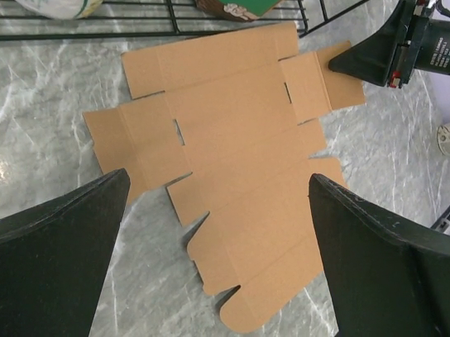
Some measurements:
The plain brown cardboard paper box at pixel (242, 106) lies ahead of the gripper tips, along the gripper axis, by 21.2 centimeters.
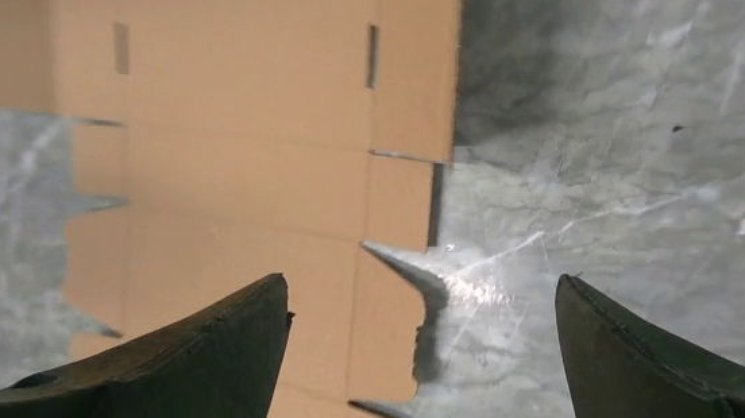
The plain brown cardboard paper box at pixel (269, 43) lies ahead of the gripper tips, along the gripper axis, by 17.6 centimeters.
